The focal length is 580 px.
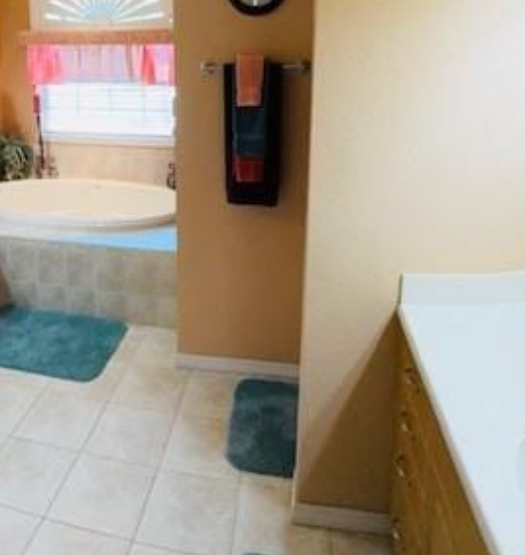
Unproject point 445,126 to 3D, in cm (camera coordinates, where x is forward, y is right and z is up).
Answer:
(179, 52, 46)

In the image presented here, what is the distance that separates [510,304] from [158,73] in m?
3.01

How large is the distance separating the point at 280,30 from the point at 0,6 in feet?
9.21

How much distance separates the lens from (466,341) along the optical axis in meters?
1.78

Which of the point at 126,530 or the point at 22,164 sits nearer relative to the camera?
the point at 126,530

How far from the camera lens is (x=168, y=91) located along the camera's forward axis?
427 cm

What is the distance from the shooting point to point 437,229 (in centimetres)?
190

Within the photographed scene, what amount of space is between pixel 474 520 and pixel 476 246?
2.83 feet

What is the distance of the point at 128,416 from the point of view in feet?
9.06

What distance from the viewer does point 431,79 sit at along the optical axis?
1.73 m

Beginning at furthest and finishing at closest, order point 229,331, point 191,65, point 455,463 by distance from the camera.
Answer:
point 229,331 → point 191,65 → point 455,463

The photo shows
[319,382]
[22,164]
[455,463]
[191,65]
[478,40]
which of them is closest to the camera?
[455,463]

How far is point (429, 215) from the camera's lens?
1.89 m

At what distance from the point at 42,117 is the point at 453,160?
3558 millimetres

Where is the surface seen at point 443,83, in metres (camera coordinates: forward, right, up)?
(1.74, 0.51, 0.57)

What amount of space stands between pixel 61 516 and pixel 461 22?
2106mm

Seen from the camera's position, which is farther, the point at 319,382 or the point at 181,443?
the point at 181,443

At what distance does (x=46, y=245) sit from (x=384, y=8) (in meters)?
2.47

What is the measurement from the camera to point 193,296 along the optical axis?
3008 millimetres

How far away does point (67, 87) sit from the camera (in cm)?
429

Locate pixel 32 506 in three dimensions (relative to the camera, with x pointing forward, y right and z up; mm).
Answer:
(2229, -862, -826)

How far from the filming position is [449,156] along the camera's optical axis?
1.82m

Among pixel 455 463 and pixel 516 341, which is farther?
pixel 516 341
